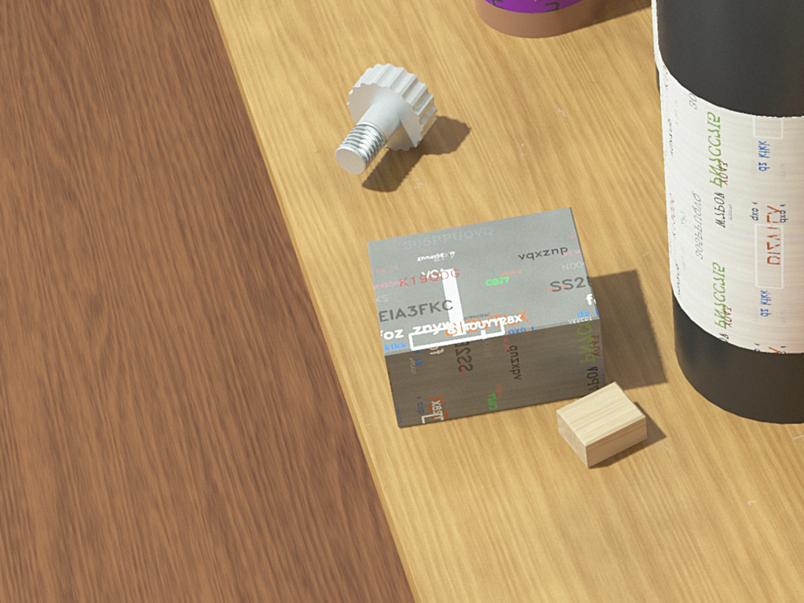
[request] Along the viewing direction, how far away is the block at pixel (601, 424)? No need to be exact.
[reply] roughly 83 centimeters
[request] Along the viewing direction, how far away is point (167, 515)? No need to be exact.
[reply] roughly 191 centimeters
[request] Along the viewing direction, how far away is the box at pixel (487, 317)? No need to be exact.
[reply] roughly 83 centimeters
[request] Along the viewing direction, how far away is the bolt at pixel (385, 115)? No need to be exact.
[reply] roughly 95 centimeters
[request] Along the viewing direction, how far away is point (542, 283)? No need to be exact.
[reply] roughly 84 centimeters
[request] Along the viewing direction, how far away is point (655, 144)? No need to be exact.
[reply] roughly 95 centimeters
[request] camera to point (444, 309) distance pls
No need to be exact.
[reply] roughly 84 centimeters
